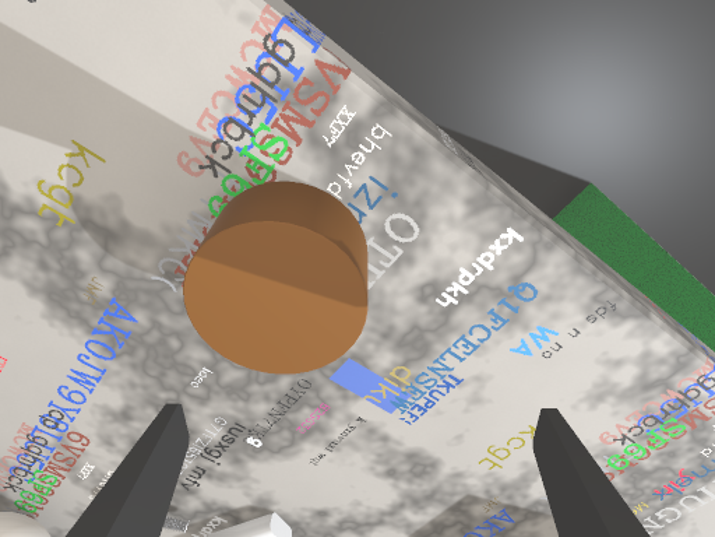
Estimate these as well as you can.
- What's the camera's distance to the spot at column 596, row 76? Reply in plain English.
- The estimated depth of the spot at column 596, row 76 from the camera is 86.0 centimeters.
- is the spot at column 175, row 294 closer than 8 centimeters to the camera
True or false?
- False.
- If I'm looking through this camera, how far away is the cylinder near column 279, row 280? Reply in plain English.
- In this image, the depth of the cylinder near column 279, row 280 is roughly 13.5 centimeters.
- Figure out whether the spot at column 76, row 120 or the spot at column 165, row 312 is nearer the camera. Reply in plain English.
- Between the spot at column 165, row 312 and the spot at column 76, row 120, the one more in the foreground is the spot at column 76, row 120.
